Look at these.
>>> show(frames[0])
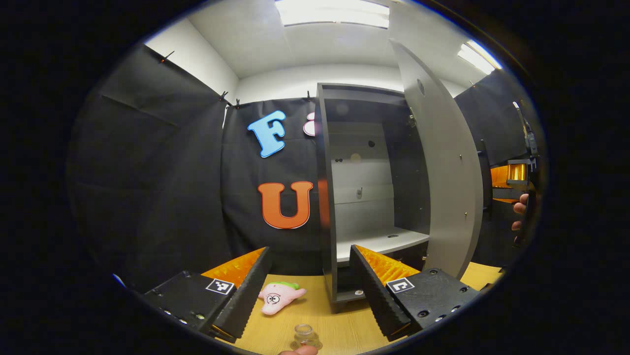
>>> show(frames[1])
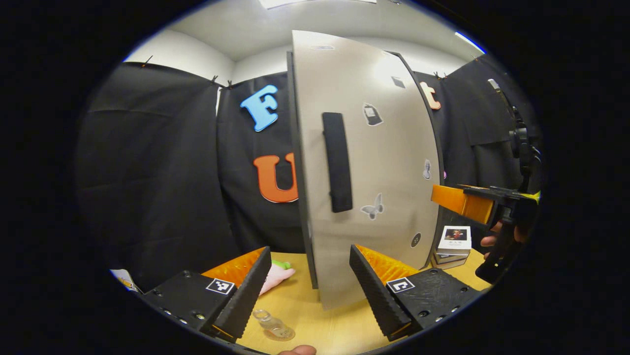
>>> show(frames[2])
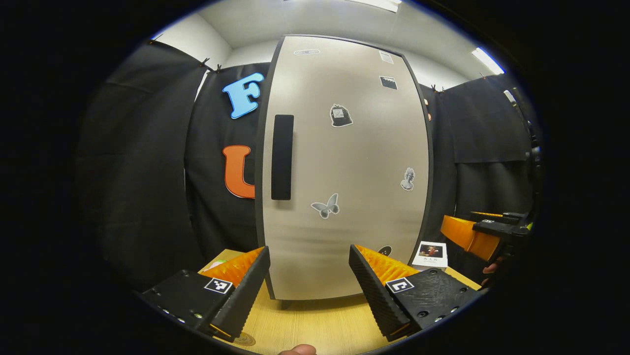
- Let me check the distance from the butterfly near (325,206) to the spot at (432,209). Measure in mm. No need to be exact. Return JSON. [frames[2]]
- {"result_mm": 970}
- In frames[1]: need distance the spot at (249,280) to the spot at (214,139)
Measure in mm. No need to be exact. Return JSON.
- {"result_mm": 934}
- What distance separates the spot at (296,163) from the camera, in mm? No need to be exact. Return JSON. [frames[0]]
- {"result_mm": 856}
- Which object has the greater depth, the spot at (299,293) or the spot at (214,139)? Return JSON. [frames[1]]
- {"result": "spot at (214,139)"}
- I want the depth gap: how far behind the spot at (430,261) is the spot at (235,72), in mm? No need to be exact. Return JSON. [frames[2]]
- {"result_mm": 277}
